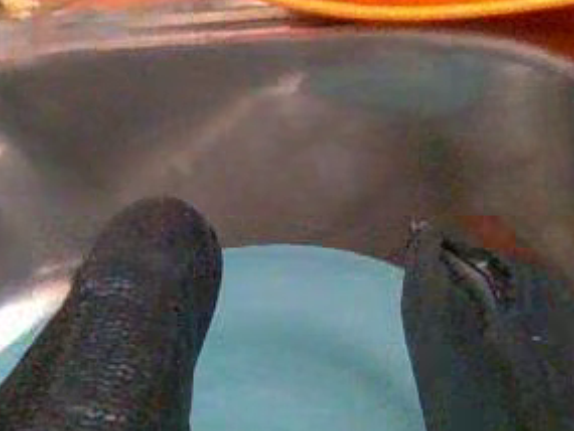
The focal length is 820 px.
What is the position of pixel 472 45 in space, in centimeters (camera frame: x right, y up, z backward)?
(5.5, 5.1, -24.4)

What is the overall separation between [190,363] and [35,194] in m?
0.354

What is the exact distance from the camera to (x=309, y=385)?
0.258m

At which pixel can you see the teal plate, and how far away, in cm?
(317, 375), 25.8 cm

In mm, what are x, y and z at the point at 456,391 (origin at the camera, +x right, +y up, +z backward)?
(16, -17, -81)

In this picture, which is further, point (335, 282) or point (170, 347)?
point (335, 282)

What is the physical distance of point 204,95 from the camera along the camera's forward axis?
331 millimetres

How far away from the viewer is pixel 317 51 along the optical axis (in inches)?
11.26

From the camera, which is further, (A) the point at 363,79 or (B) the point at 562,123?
(A) the point at 363,79

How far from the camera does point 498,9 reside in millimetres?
201

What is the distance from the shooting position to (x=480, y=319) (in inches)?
3.02

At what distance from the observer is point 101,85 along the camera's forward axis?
361 millimetres

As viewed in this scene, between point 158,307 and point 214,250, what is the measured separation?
2.4cm

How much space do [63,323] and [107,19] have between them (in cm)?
32.6

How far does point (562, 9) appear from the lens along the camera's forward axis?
23.5cm

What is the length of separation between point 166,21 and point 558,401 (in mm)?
308

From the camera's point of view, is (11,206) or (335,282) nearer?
(335,282)

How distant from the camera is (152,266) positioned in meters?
0.082
